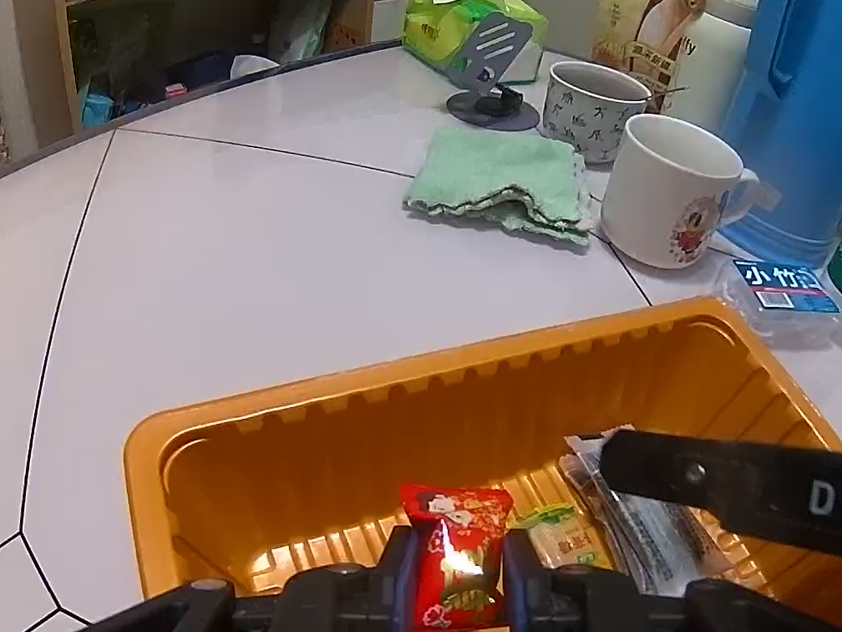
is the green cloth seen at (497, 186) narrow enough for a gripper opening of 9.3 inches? Yes.
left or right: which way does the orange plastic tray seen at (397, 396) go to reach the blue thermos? right
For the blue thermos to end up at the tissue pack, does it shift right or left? left
